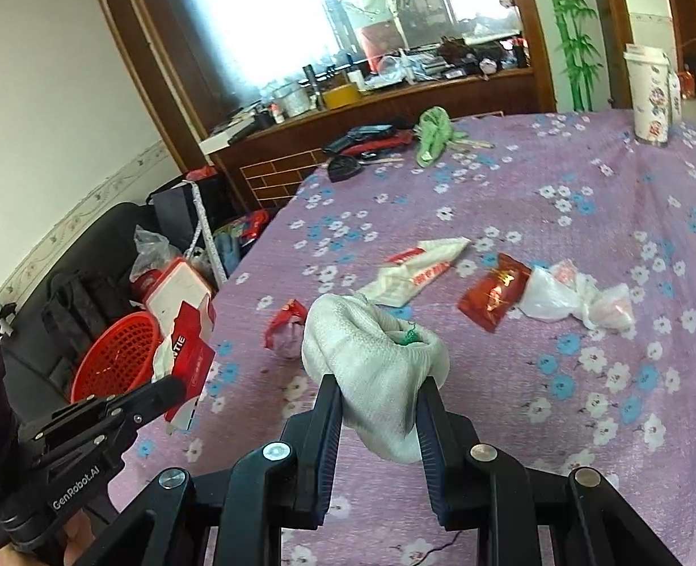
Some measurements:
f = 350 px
How long would a straight line from the surface at (201, 445) to the surface at (278, 142) be? Use cm.

102.6 cm.

What is the depth value of the surface at (471, 4)? Use cm.

71.6 cm.

what's the real distance the surface at (87, 171) to the surface at (562, 304)
Use cm.

177.7 cm.

What distance is there between the surface at (471, 4) and the surface at (200, 264)? Use cm.

118.6 cm.

camera-to-surface at (87, 171) minus camera-to-surface at (201, 445)? Use cm.

91.0 cm.

What's the range from the camera to the surface at (200, 264)? Use cm.

111.1 cm.

Would you say the surface at (431, 22) sits under 200 cm away from the camera?

Yes.

